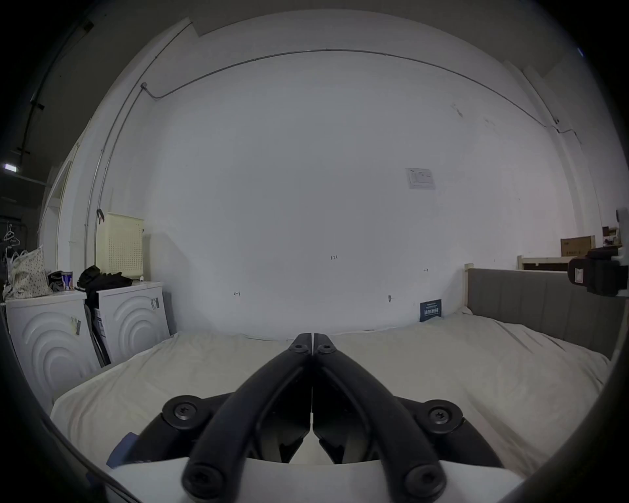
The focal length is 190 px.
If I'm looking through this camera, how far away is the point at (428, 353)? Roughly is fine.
64 centimetres.
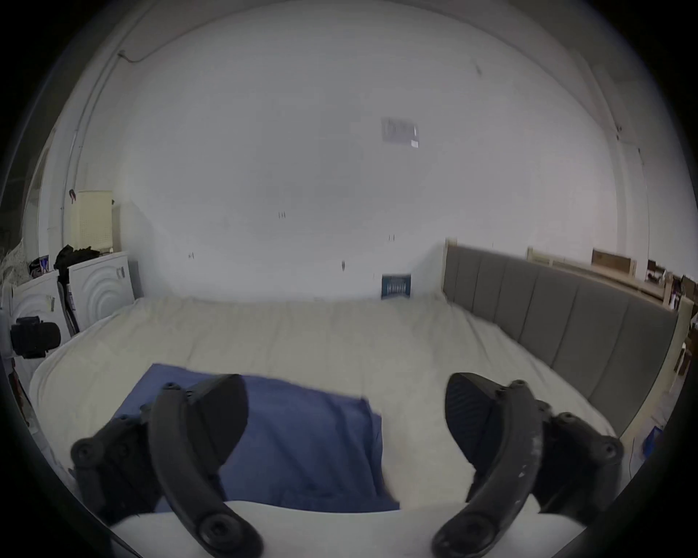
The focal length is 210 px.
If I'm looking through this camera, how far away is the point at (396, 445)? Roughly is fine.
30 centimetres.
